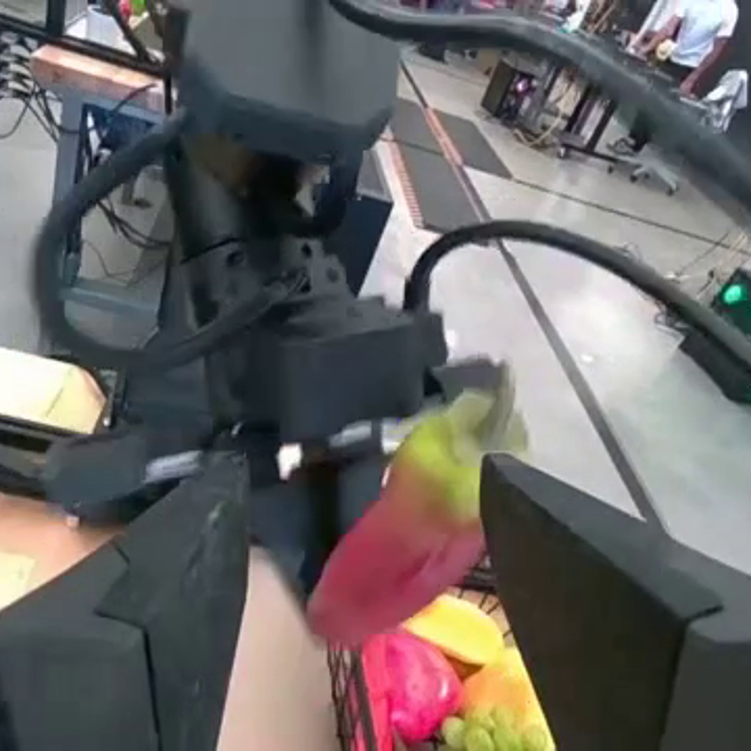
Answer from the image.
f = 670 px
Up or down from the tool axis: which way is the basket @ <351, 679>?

Down.

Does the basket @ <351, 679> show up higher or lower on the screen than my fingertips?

Lower.

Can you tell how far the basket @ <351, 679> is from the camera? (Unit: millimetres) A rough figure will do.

499mm.

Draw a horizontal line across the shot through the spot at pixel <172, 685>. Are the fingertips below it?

No.

